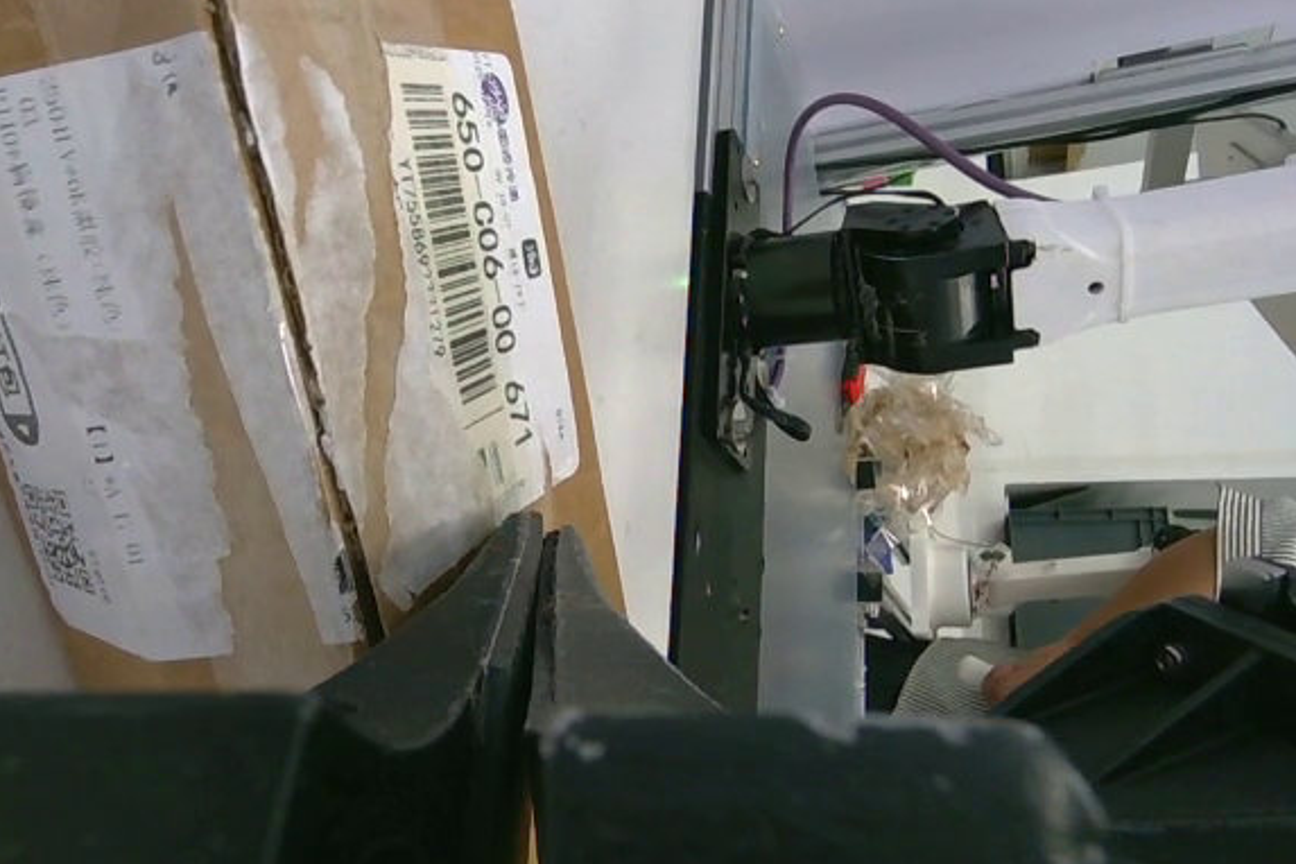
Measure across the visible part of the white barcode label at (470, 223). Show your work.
Physical size: about 6.8 cm
Edge pixels: (438, 51), (523, 504)
Size in pixels = sqrt((523 - 438)^2 + (504 - 51)^2) = 461 px
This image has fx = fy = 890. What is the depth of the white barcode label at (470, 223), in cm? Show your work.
Distance = focal length * physical size / size in pixels = 890 * 6.8 / 461 = 13.1 cm
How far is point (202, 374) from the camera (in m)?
0.103
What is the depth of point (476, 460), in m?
0.129
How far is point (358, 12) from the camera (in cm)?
10.8
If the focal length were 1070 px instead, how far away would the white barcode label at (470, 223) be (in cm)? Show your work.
Distance = focal length * physical size / size in pixels = 1070 * 6.8 / 461 = 15.8 cm
